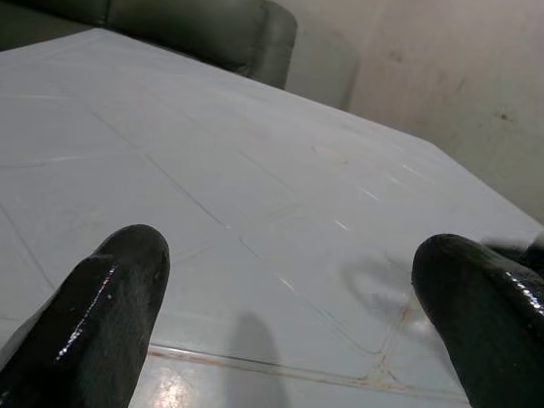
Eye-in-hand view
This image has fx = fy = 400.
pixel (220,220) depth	0.255 m.
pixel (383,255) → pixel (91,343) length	0.261 m.
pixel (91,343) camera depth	0.060 m.
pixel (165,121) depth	0.392 m.
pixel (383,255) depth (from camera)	0.296 m.
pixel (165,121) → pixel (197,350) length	0.284 m.
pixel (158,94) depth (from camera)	0.473 m.
